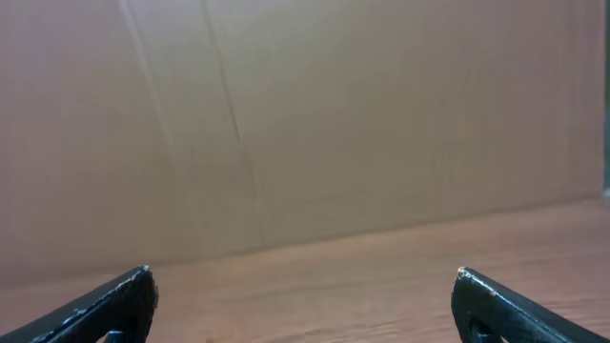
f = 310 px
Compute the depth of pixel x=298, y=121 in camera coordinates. about 60.0 cm
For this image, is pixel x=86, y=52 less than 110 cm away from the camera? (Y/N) Y
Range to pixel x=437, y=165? about 60.2 cm
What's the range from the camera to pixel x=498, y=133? about 57.7 cm
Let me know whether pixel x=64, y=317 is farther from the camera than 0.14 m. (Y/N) N
